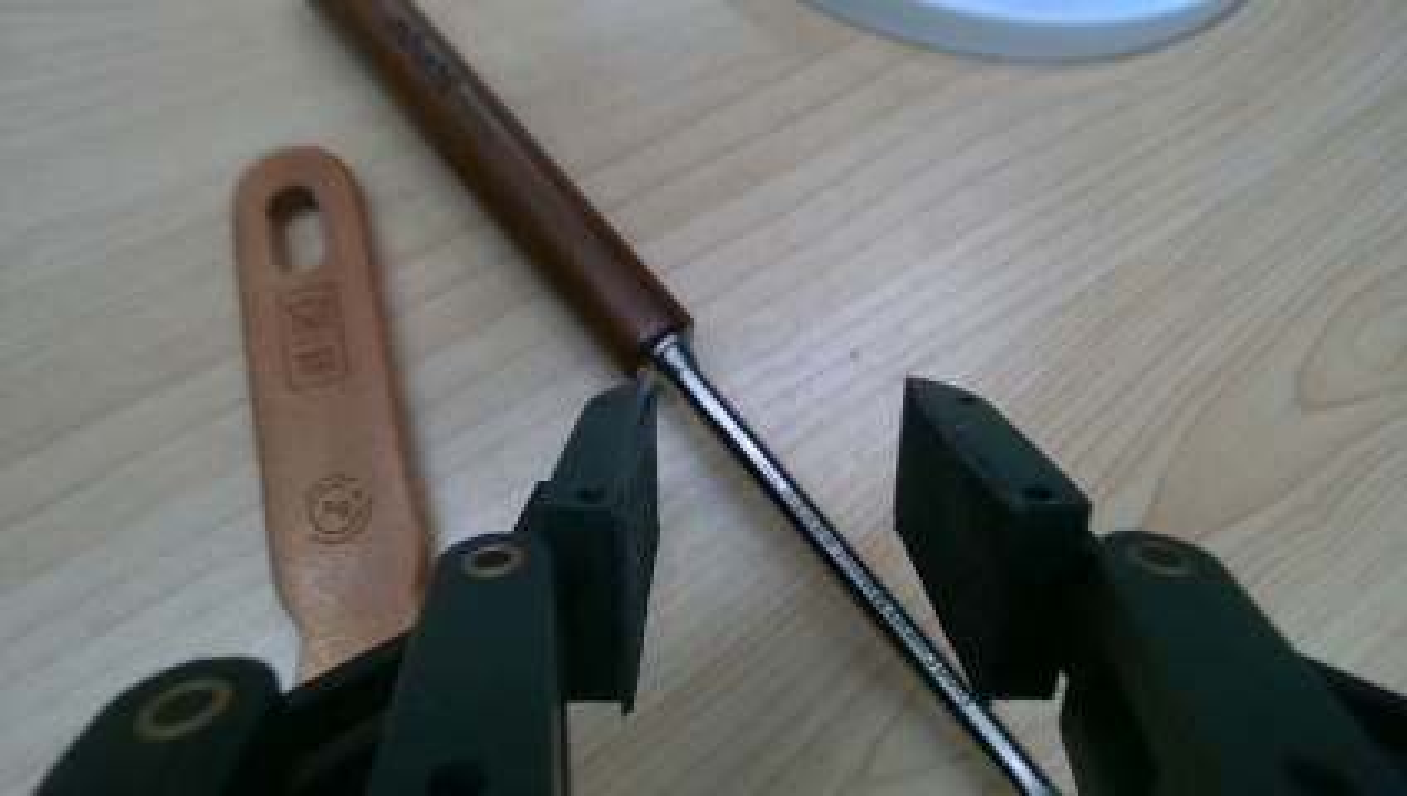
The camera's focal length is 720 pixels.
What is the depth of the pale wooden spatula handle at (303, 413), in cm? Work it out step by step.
Actual size ~ 2.5 cm
Edges: (253, 423), (396, 395)
Size in pixels = sqrt((396 - 253)**2 + (423 - 395)**2) = 146 px
Depth = focal length * actual size / size in pixels = 720 * 2.5 / 146 = 12.3 cm
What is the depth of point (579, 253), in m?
0.14
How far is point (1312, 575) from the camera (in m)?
0.15
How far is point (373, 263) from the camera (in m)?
0.15
